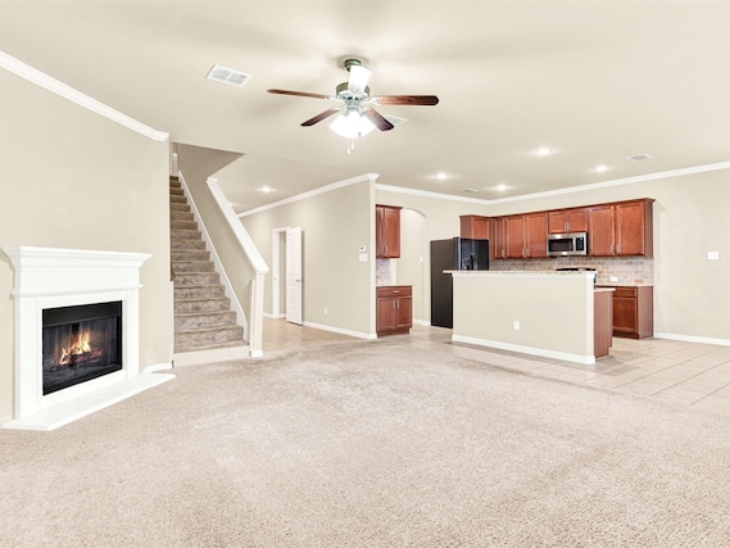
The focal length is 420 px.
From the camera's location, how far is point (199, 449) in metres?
2.62

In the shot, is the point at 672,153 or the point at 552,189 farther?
the point at 552,189

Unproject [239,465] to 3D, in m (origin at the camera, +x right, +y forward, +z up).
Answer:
(-0.72, 2.42, -1.09)

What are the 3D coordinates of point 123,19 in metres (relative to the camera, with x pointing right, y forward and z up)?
(-1.47, 2.58, 1.55)

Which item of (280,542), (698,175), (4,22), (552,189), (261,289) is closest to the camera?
(280,542)

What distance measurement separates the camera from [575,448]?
2.63 meters

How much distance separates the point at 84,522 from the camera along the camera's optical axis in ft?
6.15

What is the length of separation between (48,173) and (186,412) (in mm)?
2228

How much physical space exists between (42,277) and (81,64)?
1628 mm

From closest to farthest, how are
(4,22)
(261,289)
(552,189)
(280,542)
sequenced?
(280,542) → (4,22) → (261,289) → (552,189)

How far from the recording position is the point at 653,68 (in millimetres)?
3216

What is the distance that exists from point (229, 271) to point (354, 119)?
3.55m

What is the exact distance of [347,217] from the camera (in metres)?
7.28

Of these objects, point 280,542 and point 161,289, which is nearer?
point 280,542

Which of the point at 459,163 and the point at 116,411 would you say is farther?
the point at 459,163

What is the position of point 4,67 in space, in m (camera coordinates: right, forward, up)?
(-2.60, 3.05, 1.49)

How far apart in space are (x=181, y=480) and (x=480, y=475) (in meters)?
1.60

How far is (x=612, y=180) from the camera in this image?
724 centimetres

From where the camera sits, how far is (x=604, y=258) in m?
7.61

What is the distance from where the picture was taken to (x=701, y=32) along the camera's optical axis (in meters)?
2.72

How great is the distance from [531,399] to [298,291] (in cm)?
585

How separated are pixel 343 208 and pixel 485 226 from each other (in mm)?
3318

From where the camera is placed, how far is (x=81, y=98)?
144 inches
